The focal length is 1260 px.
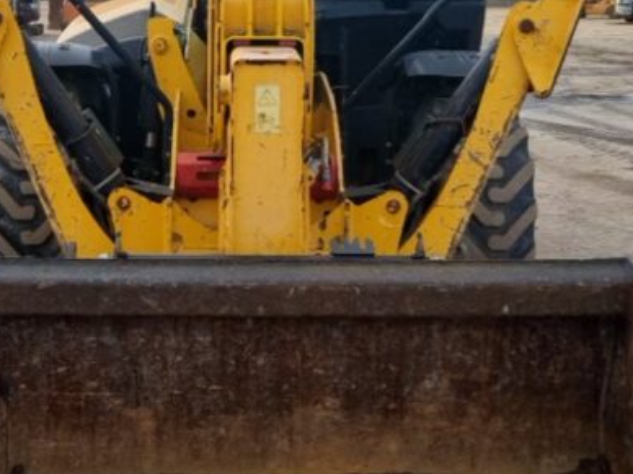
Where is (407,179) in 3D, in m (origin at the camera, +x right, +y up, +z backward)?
(0.37, 0.23, -5.13)

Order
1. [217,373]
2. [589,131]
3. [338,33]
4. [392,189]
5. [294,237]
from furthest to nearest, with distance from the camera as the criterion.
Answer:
1. [589,131]
2. [338,33]
3. [392,189]
4. [294,237]
5. [217,373]

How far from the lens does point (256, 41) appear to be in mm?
4945

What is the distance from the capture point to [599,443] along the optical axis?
360 centimetres

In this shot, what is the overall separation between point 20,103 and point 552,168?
8.00 meters

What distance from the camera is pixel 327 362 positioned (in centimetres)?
358

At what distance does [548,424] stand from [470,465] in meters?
0.25

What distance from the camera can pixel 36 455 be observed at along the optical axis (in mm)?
3548

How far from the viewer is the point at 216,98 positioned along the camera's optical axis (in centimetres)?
492

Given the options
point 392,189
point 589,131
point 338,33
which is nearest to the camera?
point 392,189

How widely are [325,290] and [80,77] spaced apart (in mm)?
3017

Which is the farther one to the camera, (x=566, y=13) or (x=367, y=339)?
(x=566, y=13)

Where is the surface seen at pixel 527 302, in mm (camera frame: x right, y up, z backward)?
(574, -177, -3488)

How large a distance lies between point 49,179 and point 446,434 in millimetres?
2008

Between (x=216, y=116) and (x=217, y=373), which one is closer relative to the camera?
(x=217, y=373)

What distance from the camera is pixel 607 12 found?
2058 inches

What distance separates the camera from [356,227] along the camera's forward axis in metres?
4.92

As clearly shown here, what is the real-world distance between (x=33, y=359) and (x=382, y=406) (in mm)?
996

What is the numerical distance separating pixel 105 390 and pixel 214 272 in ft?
1.53

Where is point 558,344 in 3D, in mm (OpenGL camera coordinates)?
(679, -302, -3604)

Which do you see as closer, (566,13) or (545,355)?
(545,355)

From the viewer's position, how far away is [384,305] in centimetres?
347

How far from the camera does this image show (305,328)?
11.6 feet
